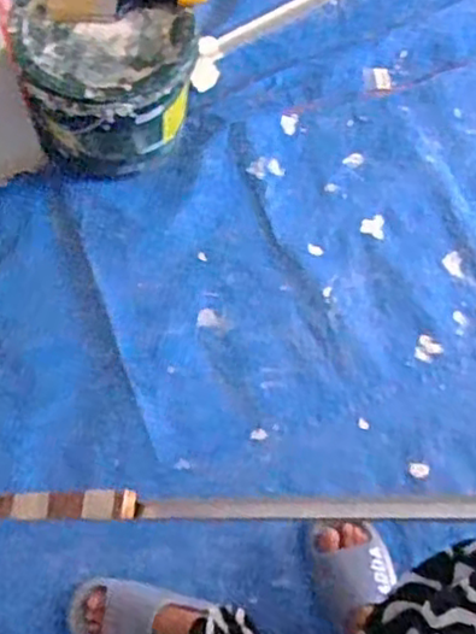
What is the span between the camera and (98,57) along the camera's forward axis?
3.984 feet

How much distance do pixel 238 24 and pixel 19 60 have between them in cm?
61.7

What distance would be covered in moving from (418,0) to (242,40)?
41.2cm

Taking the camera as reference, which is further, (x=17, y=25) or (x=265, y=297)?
(x=265, y=297)

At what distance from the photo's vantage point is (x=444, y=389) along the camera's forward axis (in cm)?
144.0

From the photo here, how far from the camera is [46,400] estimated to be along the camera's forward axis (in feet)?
4.690

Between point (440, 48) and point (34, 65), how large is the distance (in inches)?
36.33

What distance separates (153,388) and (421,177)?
26.30 inches

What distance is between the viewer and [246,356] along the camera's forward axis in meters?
1.450

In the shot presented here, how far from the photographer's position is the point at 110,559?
1333mm

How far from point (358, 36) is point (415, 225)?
461 millimetres

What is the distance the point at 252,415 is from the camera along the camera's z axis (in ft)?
4.700

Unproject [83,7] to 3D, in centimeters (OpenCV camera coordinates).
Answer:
(-25.5, -51.4, 123.7)

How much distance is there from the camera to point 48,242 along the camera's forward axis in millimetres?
1477

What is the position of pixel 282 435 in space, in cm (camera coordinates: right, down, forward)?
(7.3, 19.5, 142.7)

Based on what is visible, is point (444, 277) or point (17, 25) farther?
point (444, 277)

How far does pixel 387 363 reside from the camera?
57.35 inches

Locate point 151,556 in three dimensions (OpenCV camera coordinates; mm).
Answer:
(-143, 373, 1337)

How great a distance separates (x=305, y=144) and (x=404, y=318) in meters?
0.403

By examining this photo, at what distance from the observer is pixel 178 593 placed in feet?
4.365

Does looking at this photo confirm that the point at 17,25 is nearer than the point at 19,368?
Yes
